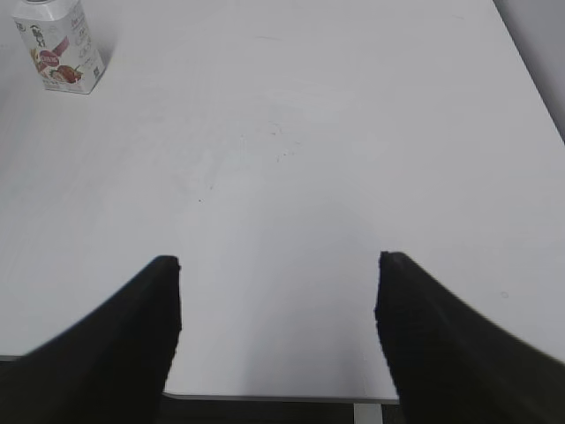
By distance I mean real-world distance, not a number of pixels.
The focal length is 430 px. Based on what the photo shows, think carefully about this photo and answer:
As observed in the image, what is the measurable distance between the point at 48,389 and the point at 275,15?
0.617 meters

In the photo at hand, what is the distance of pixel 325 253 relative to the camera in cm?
38.8

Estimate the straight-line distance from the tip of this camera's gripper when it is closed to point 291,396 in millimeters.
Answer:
230

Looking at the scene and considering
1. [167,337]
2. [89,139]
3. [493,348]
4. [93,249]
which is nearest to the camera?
[493,348]

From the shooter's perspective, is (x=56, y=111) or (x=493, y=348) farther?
(x=56, y=111)

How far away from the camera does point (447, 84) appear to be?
1.754 feet

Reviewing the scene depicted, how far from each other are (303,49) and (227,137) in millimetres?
181

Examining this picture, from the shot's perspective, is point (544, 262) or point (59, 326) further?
point (544, 262)

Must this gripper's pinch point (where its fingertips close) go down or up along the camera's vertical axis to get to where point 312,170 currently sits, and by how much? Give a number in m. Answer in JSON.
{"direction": "up", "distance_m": 0.052}

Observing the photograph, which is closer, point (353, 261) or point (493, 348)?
point (493, 348)

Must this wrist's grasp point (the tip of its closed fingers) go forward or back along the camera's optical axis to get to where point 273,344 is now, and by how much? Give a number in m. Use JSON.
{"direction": "forward", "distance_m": 0.218}

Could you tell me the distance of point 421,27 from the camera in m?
0.604

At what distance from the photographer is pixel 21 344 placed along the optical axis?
0.333 meters

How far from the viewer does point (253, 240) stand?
0.394m

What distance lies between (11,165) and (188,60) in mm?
234

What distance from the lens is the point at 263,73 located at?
1.760 ft

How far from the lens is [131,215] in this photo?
1.333 ft

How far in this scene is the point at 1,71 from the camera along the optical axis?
0.521m

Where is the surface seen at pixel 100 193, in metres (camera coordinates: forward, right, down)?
(0.420, -0.178, -0.002)

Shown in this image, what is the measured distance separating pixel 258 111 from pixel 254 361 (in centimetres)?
27.7

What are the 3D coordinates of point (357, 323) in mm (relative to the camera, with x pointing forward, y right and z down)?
(351, 59, 103)

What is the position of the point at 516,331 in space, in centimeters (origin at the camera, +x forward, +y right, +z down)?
(35.2, 18.6, 10.9)

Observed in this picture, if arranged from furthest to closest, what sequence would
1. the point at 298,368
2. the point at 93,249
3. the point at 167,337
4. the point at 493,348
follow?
1. the point at 93,249
2. the point at 298,368
3. the point at 167,337
4. the point at 493,348

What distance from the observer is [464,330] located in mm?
80

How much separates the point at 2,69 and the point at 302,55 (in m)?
0.365

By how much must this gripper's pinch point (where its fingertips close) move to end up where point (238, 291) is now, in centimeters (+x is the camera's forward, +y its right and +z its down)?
(24.4, -3.7, 5.5)

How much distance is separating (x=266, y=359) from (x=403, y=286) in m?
0.258
